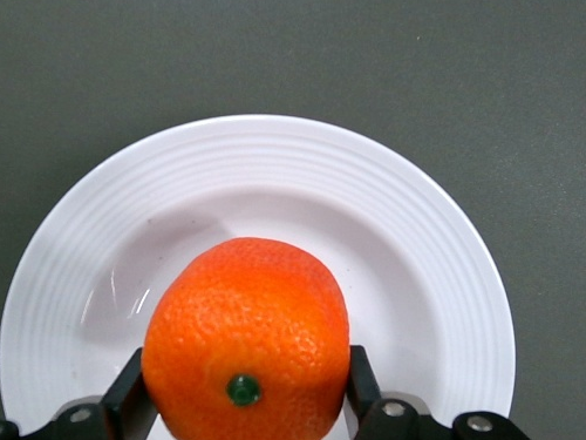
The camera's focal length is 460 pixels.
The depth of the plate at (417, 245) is 19.7 centimeters.
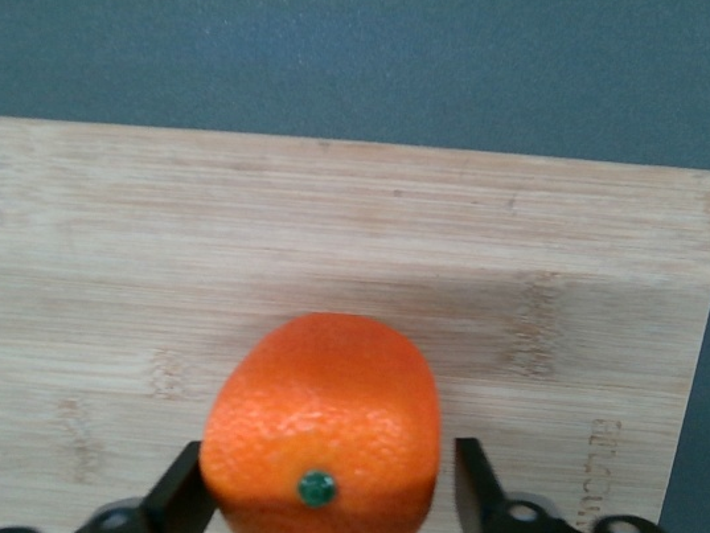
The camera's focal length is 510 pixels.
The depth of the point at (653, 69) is 16.1 centimeters.
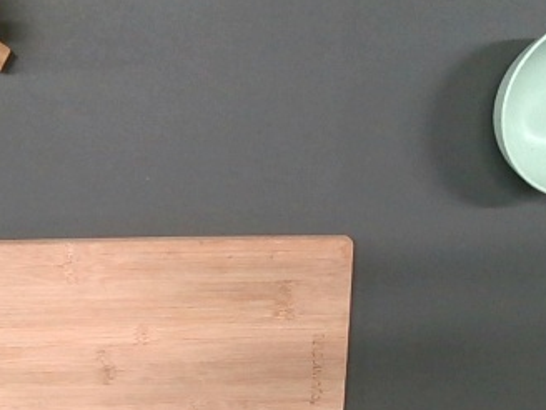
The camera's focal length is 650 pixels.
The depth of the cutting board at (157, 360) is 54.9 centimeters.
